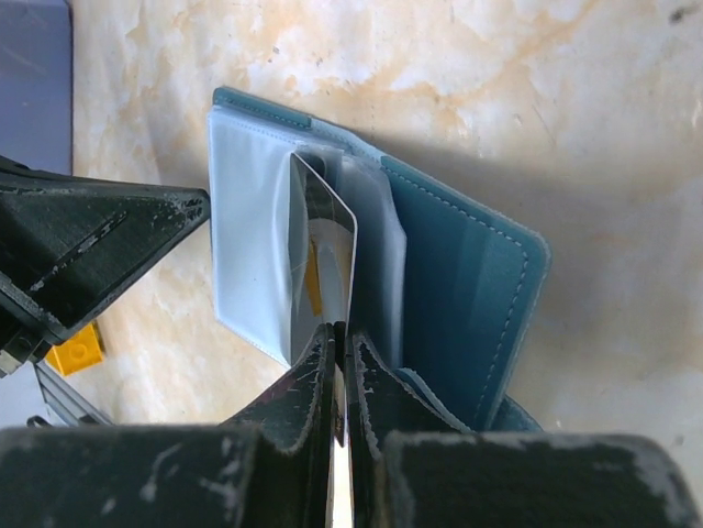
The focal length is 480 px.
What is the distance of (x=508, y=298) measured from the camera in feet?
0.352

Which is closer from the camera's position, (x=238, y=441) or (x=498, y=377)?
(x=238, y=441)

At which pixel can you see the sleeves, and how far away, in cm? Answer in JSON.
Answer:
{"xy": [248, 259], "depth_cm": 18.5}

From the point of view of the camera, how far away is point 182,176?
236mm

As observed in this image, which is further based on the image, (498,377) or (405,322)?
(405,322)

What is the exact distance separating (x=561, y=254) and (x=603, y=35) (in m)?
0.049

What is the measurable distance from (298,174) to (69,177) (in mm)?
116

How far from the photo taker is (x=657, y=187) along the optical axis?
98mm

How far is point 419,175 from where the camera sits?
0.125m

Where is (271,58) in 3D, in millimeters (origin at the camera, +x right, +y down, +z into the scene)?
(-28, -73, 169)

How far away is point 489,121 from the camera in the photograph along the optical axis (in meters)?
0.120

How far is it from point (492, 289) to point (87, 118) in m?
0.292

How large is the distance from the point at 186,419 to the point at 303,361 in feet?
0.831

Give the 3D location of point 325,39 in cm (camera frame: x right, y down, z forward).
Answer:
(-0.8, -7.1, 14.9)

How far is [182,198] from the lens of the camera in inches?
8.02

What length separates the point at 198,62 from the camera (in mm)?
201

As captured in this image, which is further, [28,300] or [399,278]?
[28,300]

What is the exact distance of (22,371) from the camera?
661mm
